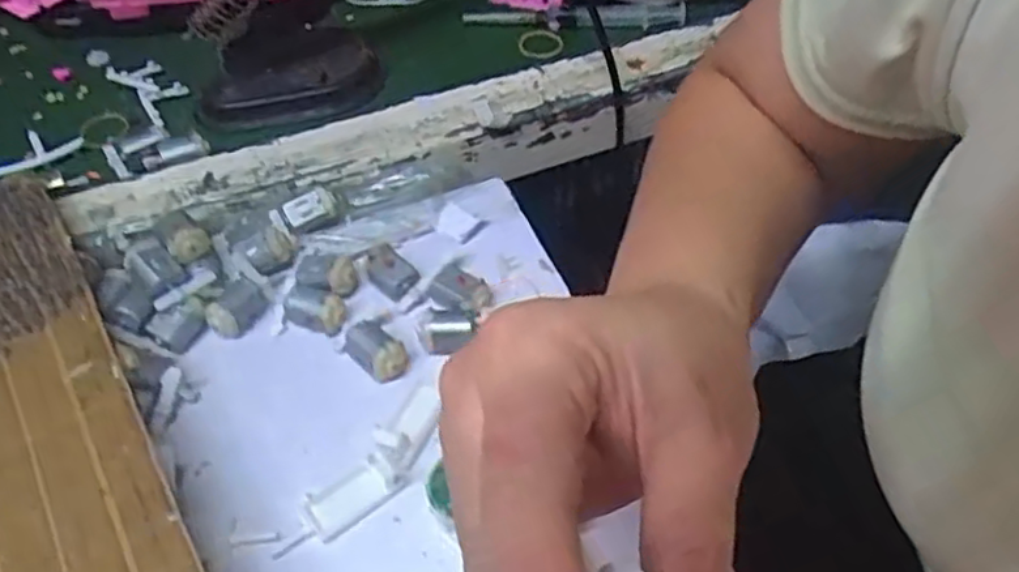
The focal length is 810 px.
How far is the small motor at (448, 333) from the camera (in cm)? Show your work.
Edges: (418, 330), (476, 330)
Actual span ≈ 2.7 cm
Span in pixels = 476 − 418 = 58 px
Depth = focal length × actual span ÷ span in pixels = 810 × 2.7 ÷ 58 = 37.7 cm
